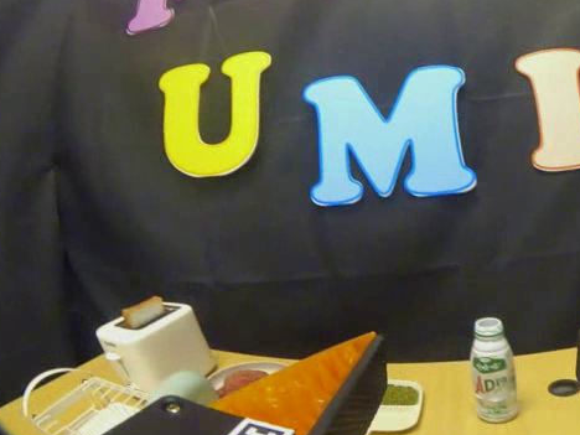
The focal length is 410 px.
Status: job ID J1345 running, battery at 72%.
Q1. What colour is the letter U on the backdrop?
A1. The letter U is yellow.

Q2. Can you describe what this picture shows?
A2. A table holds a toaster with bread in it, a bottle, a wire rack and some dishes, with large letters hung on a dark backdrop behind and part of a gripper in front.

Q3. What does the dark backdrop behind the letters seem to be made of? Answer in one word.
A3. Fabric

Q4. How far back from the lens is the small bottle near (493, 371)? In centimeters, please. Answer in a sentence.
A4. I'd estimate 43.6 cm.

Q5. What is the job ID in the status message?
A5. The job ID is J1345.

